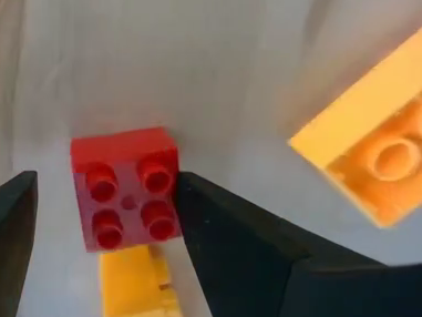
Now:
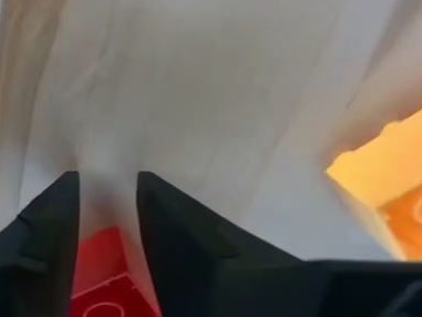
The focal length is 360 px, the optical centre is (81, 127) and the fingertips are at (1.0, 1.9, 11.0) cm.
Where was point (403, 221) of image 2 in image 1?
[362, 179]
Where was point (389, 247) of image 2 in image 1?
[356, 207]
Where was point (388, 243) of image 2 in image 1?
[353, 202]
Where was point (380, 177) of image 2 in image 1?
[329, 138]
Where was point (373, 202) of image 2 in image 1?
[323, 162]
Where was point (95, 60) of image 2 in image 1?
[56, 64]
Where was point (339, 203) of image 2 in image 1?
[310, 170]
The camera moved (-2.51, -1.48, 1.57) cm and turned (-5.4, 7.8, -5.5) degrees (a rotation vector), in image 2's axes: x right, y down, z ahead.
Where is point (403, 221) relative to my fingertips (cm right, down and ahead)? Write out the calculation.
Same point in image 1: (362, 179)
Lens distortion: small
Corrected for the turn = (362, 179) rotated by (5.4, -7.8, 5.5) degrees = (284, 164)
Disparity in x = 284 - 403 = -119 px
Pixels from centre = 284 - 81 = 203 px
Depth = (focal length * move right - pixels from centre * move ahead) / disparity = (360 * (-2.51) - 203 * 1.57) / (-119) = (-903.6 - 318.71) / (-119) = -1222.31 / (-119) = 10.3 cm
Right of the camera: about 9.4 cm
Down from the camera: about 2.7 cm
Offset = (right, down, depth) - fingertips = (9.4, 2.7, 10.3) - (1.0, 1.9, 11.0) = (8.4, 0.8, -0.7) cm
Is that point where the fingertips would close? no
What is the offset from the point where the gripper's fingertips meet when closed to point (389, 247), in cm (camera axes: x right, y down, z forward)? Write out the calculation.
Same point in image 1: (356, 207)
Lens distortion: small
Corrected for the turn = (356, 207) rotated by (5.4, -7.8, 5.5) degrees = (275, 188)
Disparity in x = 275 - 389 = -114 px
Pixels from centre = 275 - 81 = 194 px
Depth = (focal length * move right - pixels from centre * move ahead) / disparity = (360 * (-2.51) - 194 * 1.57) / (-114) = (-903.6 - 304.58) / (-114) = -1208.18 / (-114) = 10.6 cm
Right of the camera = (x - centre x) * depth / focal length = (389 - 81) * 10.6 / 360 = 9.1 cm
Down from the camera = (y - centre y) * depth / focal length = (247 - 127) * 10.6 / 360 = 3.5 cm
Offset = (right, down, depth) - fingertips = (9.1, 3.5, 10.6) - (1.0, 1.9, 11.0) = (8.1, 1.6, -0.4) cm
Is that point where the fingertips would close? no
